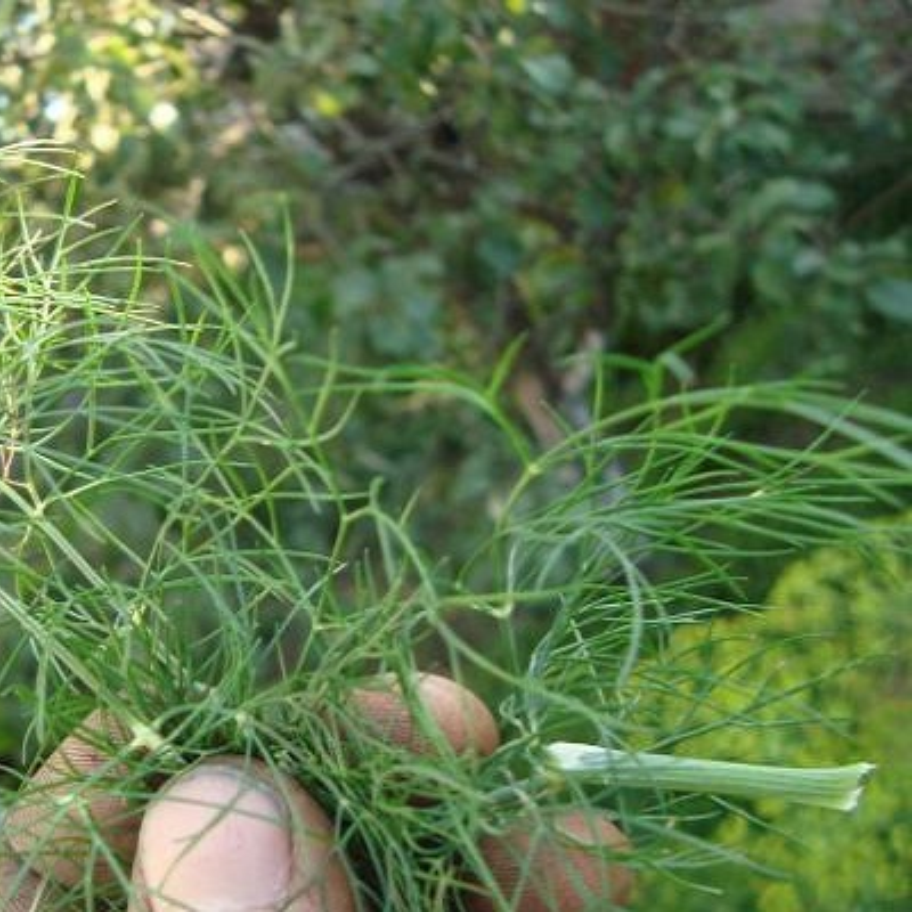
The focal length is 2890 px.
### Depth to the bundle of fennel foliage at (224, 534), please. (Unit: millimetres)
About 348 millimetres.

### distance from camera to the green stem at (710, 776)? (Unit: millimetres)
Depth: 323 millimetres.

